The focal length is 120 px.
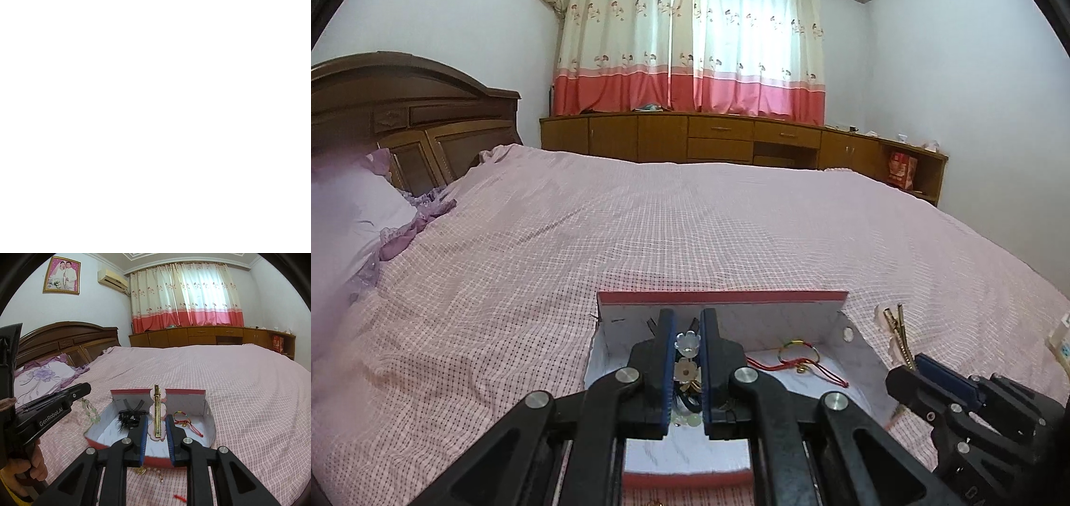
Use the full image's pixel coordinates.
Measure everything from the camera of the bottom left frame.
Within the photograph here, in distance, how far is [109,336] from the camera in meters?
1.547

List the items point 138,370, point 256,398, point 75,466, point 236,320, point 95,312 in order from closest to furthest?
point 75,466 < point 256,398 < point 138,370 < point 95,312 < point 236,320

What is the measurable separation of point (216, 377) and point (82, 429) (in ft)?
1.726

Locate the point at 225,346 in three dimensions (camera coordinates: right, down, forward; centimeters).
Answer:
(65.0, -40.0, 95.8)

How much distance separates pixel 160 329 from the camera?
7.150 feet

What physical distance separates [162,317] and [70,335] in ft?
5.810

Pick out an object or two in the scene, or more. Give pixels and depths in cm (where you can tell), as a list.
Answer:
- red string bracelet (184,420)
- black hairpiece (129,417): 28.7 cm
- dark headboard (68,340): 88.6 cm
- air conditioner (112,280)
- purple pillow (43,376)
- pink hair clip (157,410): 12.2 cm

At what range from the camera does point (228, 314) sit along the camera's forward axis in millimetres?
1741

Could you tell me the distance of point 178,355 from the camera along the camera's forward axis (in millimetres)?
881

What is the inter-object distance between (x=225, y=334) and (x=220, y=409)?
202.2 centimetres

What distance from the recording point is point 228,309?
168.0 cm

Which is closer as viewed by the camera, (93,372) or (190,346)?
(93,372)

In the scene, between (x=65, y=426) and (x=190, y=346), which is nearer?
(x=65, y=426)

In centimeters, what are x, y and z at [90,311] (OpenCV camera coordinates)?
(-88.2, -103.0, 117.2)

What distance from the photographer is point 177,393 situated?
0.282 metres

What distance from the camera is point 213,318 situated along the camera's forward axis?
1909 mm

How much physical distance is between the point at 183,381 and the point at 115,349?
3.426ft

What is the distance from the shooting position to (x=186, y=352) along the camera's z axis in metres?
0.893
